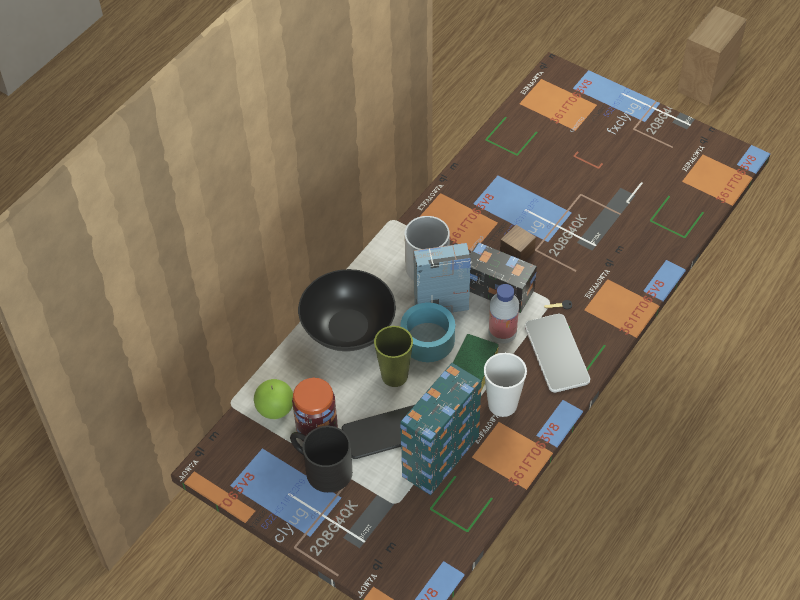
Of the two, the box at (440, 428) and the point at (730, 557), which is closest to the camera?
Closer: the box at (440, 428)
From where the camera stands, is the point at (612, 390) or the phone at (375, 433) closer?
Closer: the phone at (375, 433)
What distance is the mug at (326, 457) from the camera at? Report lengths in m.
Maybe 2.47 metres.
At what distance from the camera does the point at (501, 308) appear? Report lengths in m.
Somewhere near 2.53 metres.
Is the camera more than 1 metre away from the point at (129, 491)? (yes/no)
Yes
farther from camera: the point at (287, 329) or the point at (411, 355)?
The point at (287, 329), by depth.
Has the point at (547, 371) got more than 1 metre of space between it and the camera? (yes/no)
Yes
Roughly how far is the box at (440, 428) from the phone at (375, 433) in the actual scene? Report lengths in m.
0.23 metres
